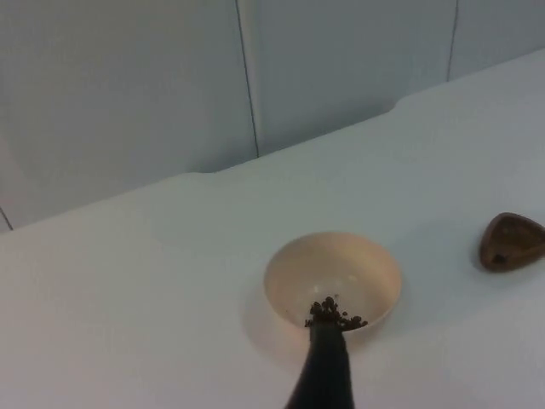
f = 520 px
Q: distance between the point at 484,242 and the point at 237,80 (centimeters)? Roughly 42.5 centimeters in a straight line.
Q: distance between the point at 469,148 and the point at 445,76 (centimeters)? Roughly 23.4 centimeters in a straight line.
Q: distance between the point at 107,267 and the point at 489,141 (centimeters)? Roughly 61.0 centimeters in a straight line.
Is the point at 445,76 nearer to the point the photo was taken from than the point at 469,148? Nope
